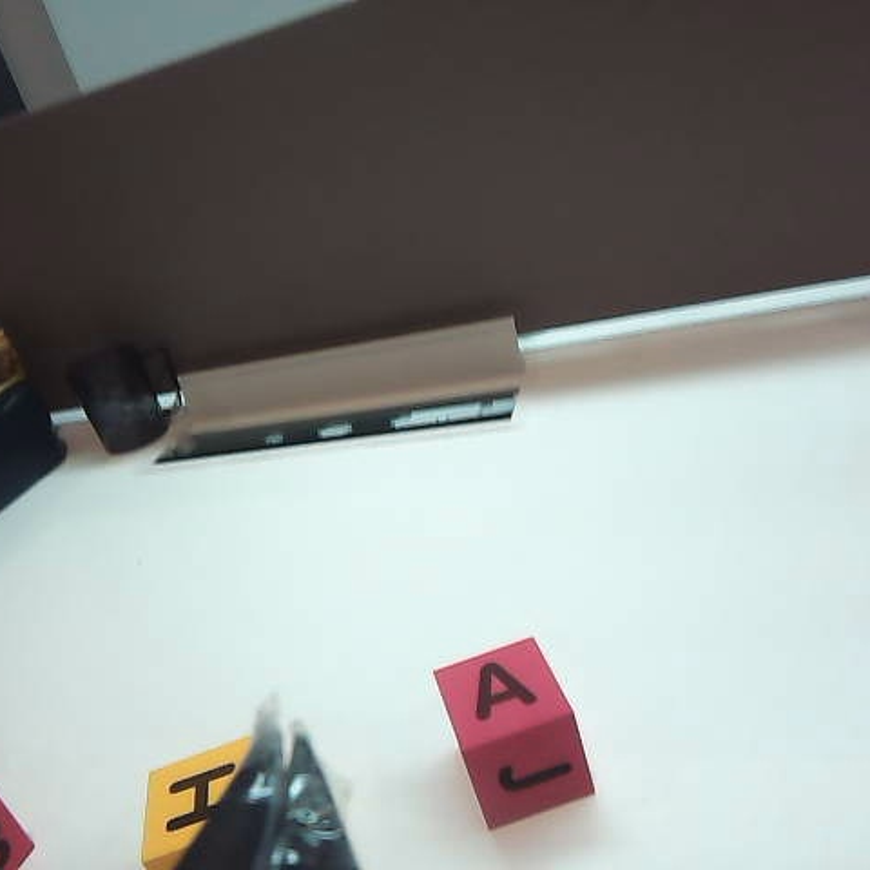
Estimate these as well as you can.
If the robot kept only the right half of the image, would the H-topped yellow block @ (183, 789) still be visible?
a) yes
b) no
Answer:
b
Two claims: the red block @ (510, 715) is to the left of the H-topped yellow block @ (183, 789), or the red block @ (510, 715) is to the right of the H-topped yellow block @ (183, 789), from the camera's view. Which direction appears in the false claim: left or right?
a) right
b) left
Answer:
b
